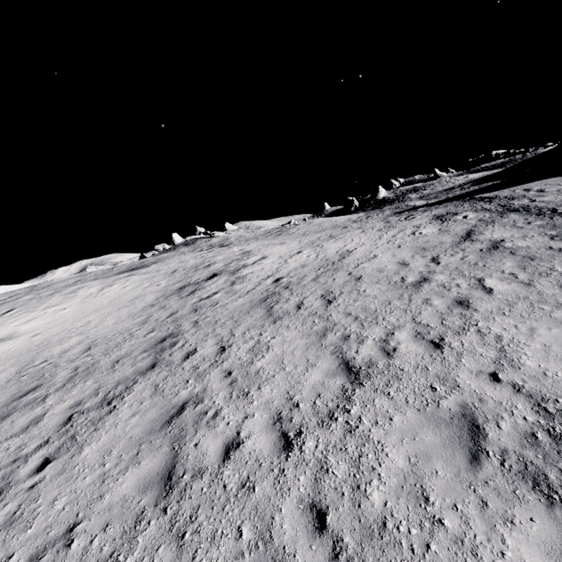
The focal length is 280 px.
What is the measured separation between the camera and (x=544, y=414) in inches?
179

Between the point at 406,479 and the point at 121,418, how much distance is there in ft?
20.4

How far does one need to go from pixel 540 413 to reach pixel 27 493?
9.17m

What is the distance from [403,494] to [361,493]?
56cm

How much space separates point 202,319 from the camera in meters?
11.3

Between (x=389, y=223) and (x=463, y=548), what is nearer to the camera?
(x=463, y=548)

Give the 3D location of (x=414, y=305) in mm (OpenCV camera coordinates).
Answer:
(4058, 748, 8649)

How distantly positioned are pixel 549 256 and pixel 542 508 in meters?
9.26

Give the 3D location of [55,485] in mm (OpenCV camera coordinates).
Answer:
(-4260, 3876, 5370)

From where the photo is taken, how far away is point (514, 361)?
18.8ft

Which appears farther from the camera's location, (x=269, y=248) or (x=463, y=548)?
(x=269, y=248)

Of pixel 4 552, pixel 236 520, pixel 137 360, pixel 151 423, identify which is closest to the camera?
pixel 236 520

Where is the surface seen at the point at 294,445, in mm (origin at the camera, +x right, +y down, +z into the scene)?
(243, 2911, 5051)

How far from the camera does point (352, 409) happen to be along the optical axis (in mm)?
5503

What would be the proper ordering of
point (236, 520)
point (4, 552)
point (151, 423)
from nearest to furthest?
point (236, 520)
point (4, 552)
point (151, 423)

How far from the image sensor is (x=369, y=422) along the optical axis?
5.14 meters

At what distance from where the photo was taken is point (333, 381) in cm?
635

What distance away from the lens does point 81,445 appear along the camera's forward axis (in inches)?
245

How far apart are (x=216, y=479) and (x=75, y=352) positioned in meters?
8.96

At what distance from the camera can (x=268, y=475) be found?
15.2ft

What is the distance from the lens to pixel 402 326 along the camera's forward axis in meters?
7.73

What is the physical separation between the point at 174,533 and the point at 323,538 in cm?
216

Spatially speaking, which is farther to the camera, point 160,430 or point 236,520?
point 160,430
